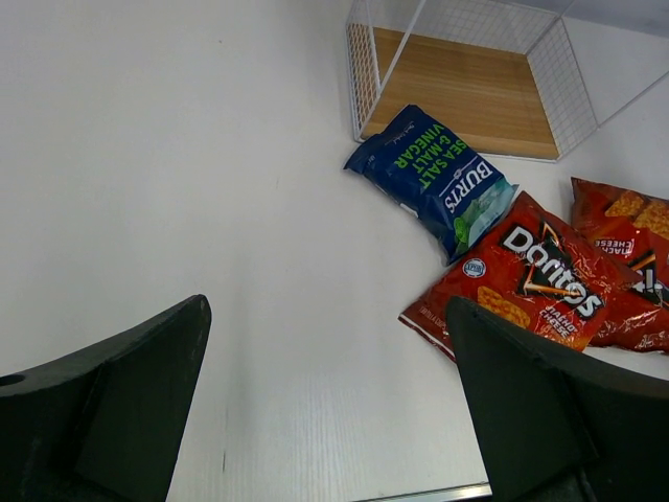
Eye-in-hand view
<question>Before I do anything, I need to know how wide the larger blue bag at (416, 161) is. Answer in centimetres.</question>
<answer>10.4 cm</answer>
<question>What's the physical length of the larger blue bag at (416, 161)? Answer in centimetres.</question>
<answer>16.8 cm</answer>
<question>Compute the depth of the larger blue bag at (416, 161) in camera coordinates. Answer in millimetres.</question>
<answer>448 mm</answer>
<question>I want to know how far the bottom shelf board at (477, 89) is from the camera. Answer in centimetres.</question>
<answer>57.3 cm</answer>
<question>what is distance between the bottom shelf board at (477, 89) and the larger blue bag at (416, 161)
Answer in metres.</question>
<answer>0.212 m</answer>
